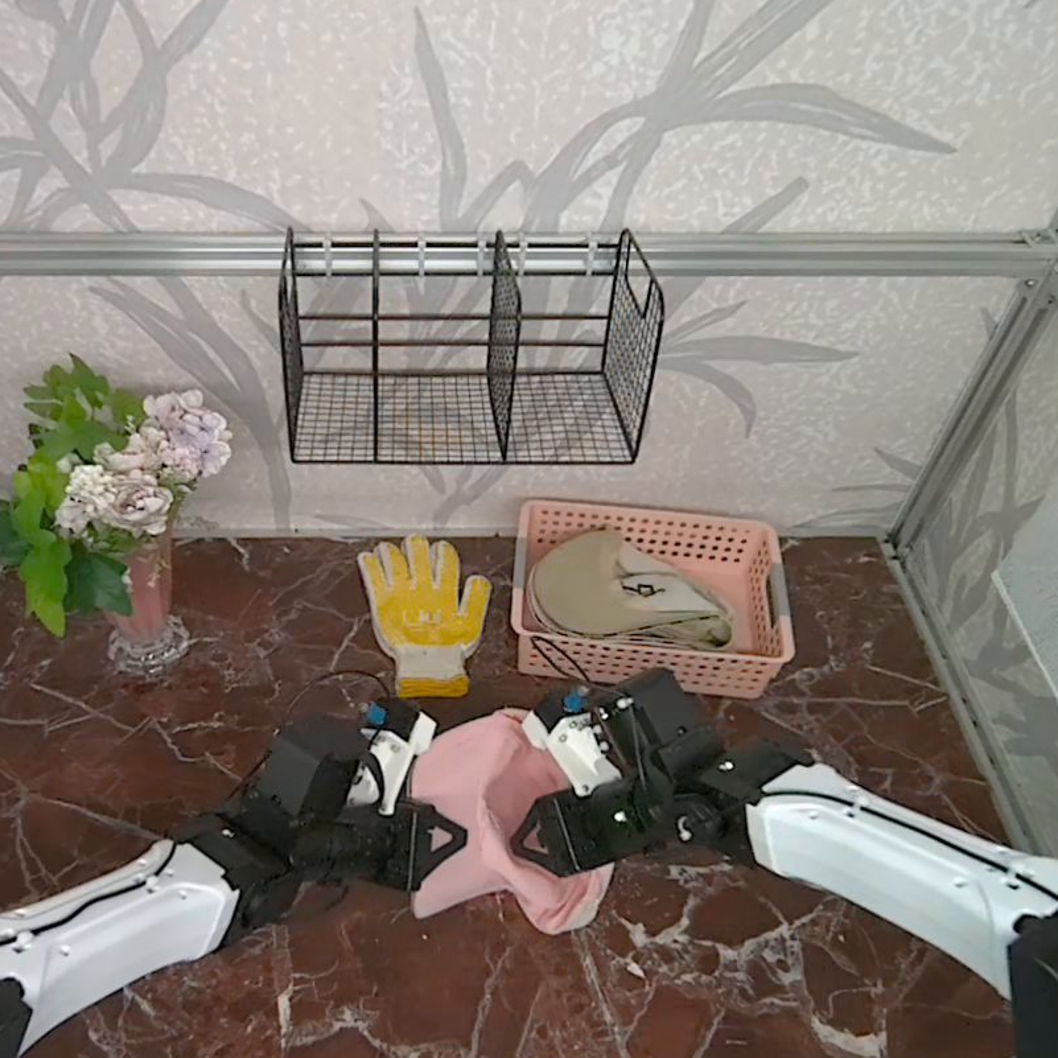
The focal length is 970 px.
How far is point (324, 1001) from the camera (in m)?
0.869
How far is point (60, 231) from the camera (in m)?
0.961
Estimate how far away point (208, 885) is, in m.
0.598
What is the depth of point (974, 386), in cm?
109.0
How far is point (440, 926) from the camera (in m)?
0.912
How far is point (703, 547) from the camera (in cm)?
117.0
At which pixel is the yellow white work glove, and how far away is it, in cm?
(422, 618), 113.9 cm
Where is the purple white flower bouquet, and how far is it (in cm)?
(107, 473), 85.2 cm
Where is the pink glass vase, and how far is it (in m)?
(149, 642), 1.086 m
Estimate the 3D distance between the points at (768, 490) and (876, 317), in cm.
25.1
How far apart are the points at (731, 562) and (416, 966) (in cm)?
61.6
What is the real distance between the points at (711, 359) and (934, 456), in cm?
32.3
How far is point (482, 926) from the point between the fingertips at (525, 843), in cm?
10.3
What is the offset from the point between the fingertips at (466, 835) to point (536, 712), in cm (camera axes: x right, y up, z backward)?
5.9, 10.7, 0.9
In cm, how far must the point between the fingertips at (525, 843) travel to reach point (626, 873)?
14.2
